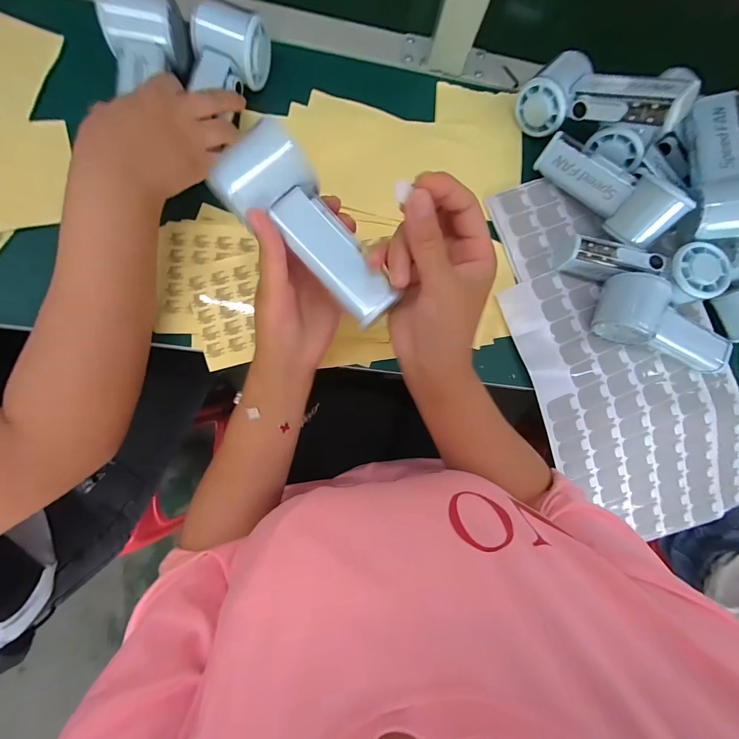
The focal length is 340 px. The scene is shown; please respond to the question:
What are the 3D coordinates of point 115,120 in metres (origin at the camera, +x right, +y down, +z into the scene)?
(-0.196, -0.192, 0.262)

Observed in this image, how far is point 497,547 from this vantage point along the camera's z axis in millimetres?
214

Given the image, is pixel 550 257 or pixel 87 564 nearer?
pixel 550 257

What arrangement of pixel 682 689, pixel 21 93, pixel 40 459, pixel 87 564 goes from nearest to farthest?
pixel 682 689 → pixel 40 459 → pixel 21 93 → pixel 87 564

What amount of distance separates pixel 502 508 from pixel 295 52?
486mm

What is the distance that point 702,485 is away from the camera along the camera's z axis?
1.374ft

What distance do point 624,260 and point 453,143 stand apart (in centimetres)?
22.6

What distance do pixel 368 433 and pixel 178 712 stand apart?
30.3cm

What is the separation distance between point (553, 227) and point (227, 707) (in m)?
0.485

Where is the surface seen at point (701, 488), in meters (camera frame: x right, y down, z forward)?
(0.410, 0.147, 0.419)

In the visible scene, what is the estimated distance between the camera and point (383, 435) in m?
0.442

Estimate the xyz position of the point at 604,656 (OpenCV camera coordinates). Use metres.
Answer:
(0.114, 0.139, 0.164)

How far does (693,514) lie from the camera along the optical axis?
1.402 ft

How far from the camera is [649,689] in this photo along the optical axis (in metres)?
0.152

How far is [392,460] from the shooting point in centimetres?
43.1

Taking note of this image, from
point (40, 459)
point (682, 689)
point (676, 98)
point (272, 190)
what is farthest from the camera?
point (676, 98)

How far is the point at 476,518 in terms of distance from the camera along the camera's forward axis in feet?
0.759

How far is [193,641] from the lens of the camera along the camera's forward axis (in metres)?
0.217

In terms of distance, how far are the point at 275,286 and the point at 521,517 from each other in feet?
0.764

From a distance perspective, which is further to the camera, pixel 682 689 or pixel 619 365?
pixel 619 365

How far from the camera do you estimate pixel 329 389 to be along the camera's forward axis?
44.3 centimetres

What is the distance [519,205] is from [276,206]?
0.950 feet
